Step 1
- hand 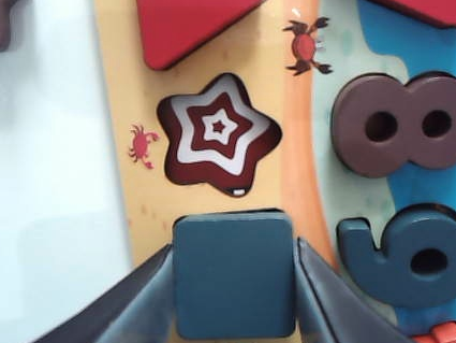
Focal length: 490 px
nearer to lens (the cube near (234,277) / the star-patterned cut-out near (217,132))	the cube
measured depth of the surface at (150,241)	14.9 centimetres
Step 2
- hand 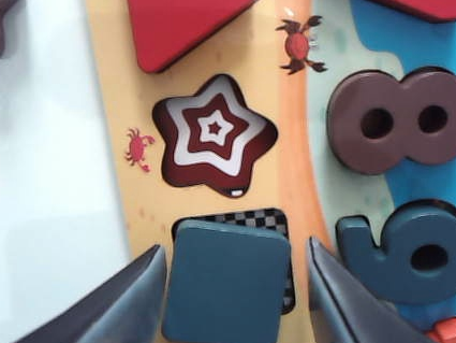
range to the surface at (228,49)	13.6 centimetres
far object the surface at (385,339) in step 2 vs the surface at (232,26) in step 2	the surface at (232,26) in step 2
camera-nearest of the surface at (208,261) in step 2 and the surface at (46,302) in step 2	the surface at (208,261) in step 2
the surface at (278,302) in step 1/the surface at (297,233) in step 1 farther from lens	the surface at (297,233) in step 1
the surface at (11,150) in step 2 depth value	14.4 centimetres
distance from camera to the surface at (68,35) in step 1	13.9 centimetres
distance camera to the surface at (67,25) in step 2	13.8 centimetres
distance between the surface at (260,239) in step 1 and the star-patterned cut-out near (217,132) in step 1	4.1 centimetres
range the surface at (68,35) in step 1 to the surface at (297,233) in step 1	8.6 centimetres
